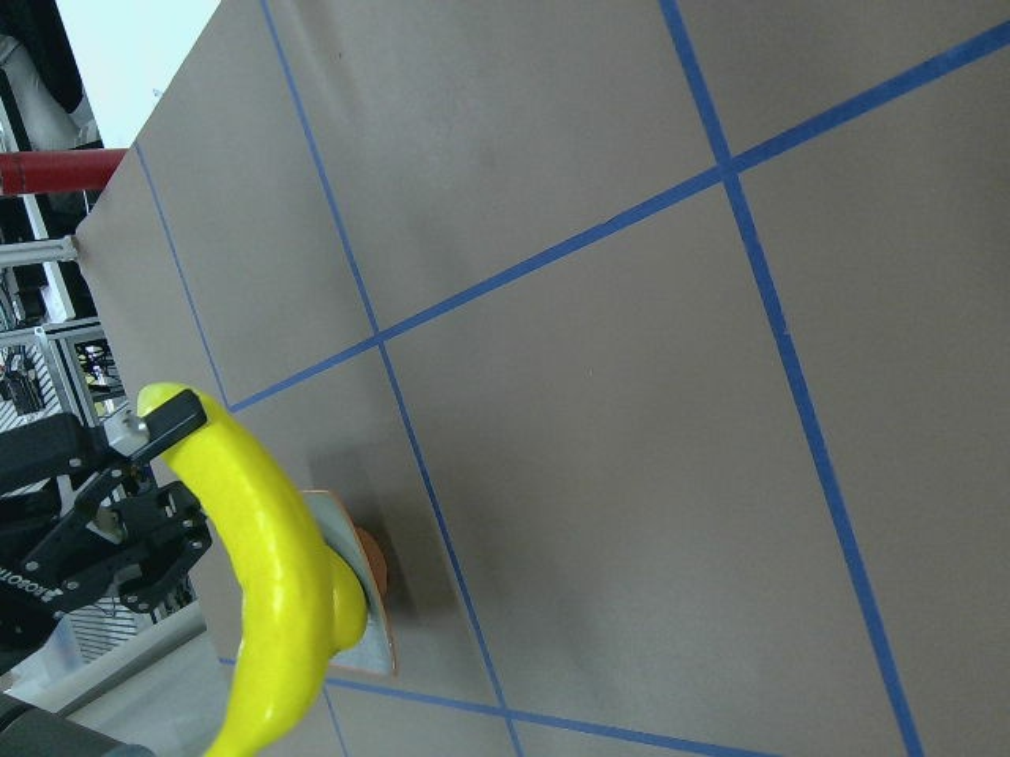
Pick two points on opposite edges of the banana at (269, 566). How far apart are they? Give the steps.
True span ≈ 13.5 cm
Edges: (250, 434), (293, 726)
Span in pixels = √((293 − 250)² + (726 − 434)²) = 295 px
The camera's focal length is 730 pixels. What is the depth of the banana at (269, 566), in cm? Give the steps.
Depth = focal length × true span / span in pixels = 730 × 13.5 / 295 = 33.4 cm
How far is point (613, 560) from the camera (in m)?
0.587
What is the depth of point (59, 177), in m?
1.173
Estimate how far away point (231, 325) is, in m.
0.958
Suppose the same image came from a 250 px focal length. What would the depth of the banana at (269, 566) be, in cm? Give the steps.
Depth = focal length × true span / span in pixels = 250 × 13.5 / 295 = 11.4 cm
